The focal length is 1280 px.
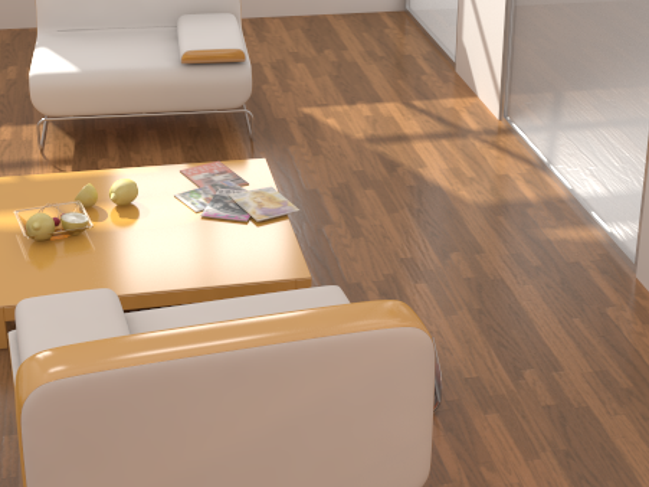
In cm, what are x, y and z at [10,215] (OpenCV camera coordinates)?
(-109, -10, 452)

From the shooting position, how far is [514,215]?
4.88m

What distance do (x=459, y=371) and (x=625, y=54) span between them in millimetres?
1319

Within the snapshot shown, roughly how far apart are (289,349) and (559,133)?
2613 millimetres

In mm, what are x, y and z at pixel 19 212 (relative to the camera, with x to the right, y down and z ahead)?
(-1044, -109, 4448)

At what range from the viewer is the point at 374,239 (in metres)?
4.69

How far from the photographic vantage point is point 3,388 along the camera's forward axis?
3826 mm

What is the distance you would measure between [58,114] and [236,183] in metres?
1.02

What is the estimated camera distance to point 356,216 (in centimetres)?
487

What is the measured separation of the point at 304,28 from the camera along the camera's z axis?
7.05 m

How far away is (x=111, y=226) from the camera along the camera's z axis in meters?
4.44

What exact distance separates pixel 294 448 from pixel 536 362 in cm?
127

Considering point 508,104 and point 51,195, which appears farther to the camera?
point 508,104

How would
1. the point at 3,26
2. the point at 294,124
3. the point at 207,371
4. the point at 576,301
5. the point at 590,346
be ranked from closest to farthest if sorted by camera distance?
the point at 207,371 < the point at 590,346 < the point at 576,301 < the point at 294,124 < the point at 3,26

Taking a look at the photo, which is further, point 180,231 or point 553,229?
point 553,229

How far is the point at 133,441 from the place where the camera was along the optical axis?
277 cm

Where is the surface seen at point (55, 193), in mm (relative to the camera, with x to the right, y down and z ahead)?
(-973, -183, 4686)

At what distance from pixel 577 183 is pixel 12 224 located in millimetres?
2124

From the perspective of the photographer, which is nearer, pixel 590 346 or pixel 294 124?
pixel 590 346

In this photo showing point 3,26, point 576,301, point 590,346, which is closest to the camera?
point 590,346

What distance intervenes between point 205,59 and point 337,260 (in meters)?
1.27

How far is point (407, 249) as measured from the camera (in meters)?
4.62

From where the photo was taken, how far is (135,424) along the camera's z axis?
2753mm
